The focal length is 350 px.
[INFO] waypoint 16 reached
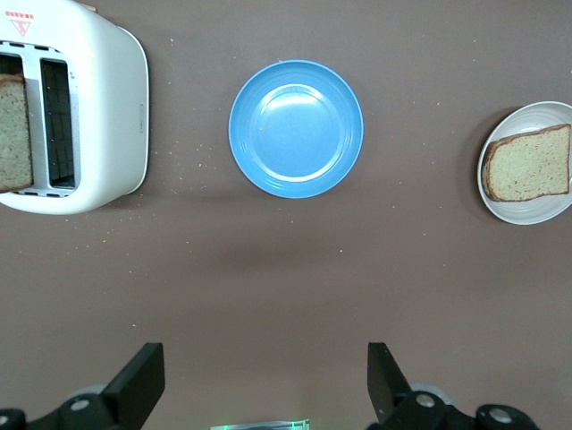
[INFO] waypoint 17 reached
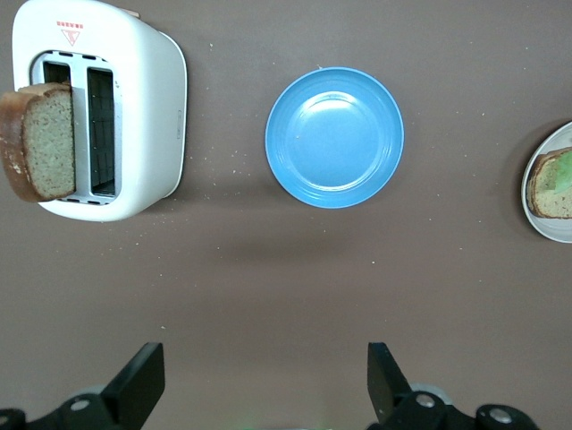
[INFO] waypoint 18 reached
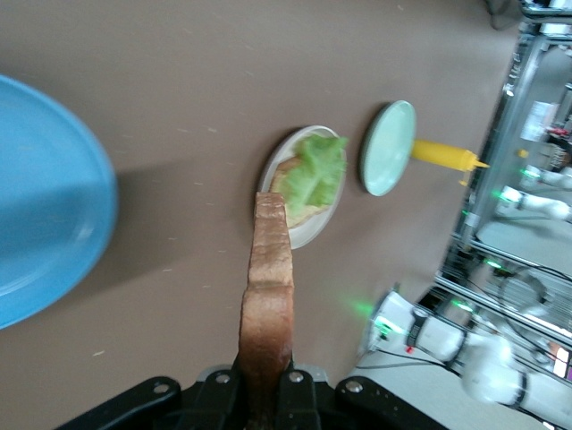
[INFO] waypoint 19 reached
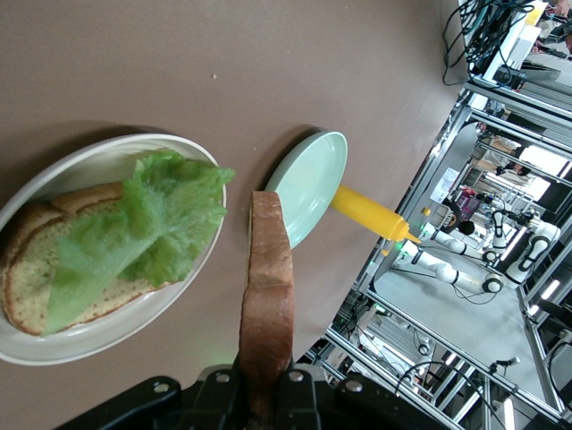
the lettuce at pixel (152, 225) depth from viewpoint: 25.0 cm
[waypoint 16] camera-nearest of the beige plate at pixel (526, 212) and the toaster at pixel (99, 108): the toaster
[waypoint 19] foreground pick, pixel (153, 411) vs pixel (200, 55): pixel (153, 411)
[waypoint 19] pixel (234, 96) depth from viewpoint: 31.2 cm
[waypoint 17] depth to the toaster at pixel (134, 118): 35.2 cm
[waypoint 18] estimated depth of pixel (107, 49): 28.8 cm
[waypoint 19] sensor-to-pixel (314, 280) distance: 92.0 cm
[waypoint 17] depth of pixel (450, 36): 48.2 cm
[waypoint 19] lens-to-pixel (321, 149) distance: 48.5 cm
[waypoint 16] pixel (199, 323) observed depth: 60.7 cm
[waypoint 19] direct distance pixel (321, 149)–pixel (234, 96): 19.8 cm
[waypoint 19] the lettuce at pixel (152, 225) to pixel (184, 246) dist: 5.1 cm
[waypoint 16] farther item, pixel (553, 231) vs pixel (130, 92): pixel (553, 231)
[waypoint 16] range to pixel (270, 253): 58.3 cm
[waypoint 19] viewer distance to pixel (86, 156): 20.3 cm
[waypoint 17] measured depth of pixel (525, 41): 48.6 cm
